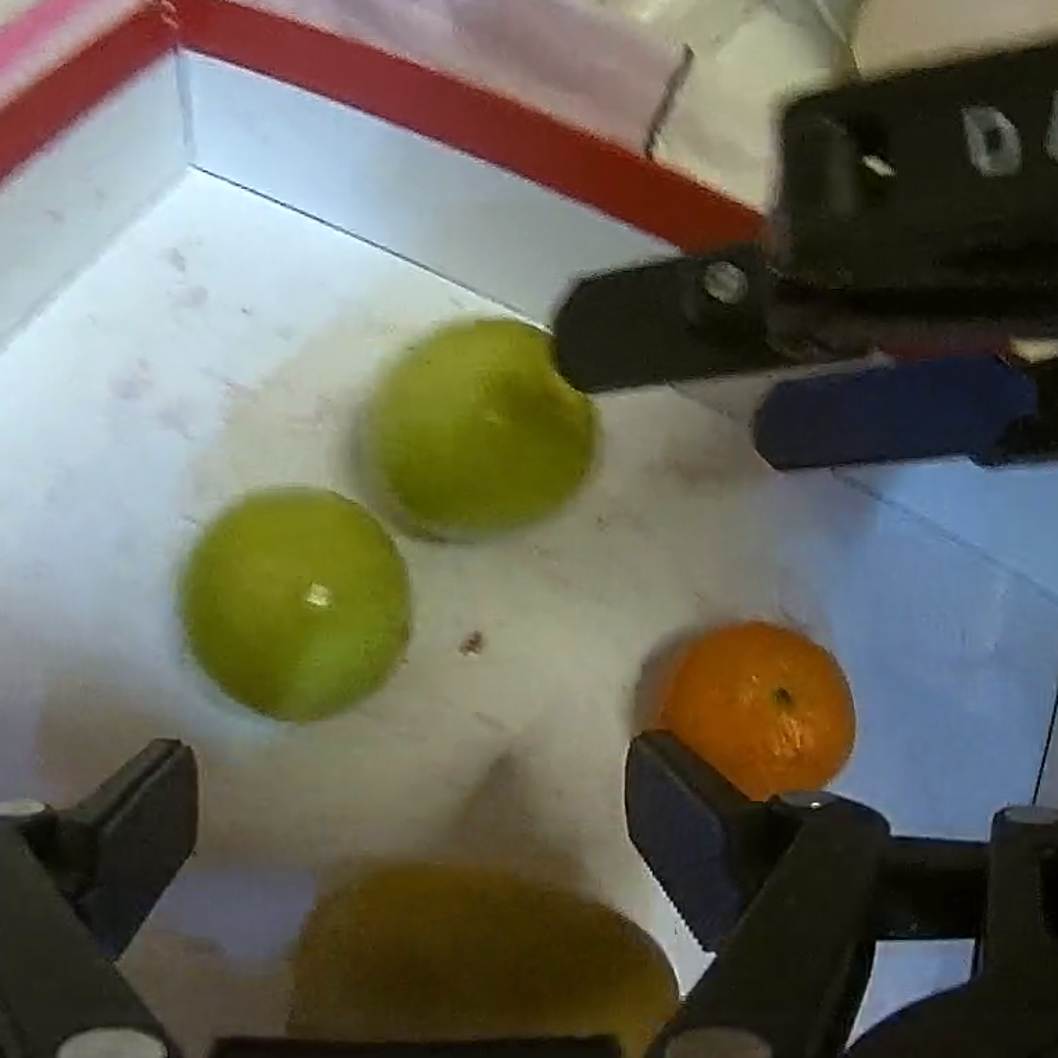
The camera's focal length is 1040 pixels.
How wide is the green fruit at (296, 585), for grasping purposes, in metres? 0.044 m.
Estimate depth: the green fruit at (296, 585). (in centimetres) 19.0 cm.
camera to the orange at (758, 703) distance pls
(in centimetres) 19.6 cm.
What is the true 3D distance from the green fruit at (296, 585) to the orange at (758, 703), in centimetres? 9.3 cm.
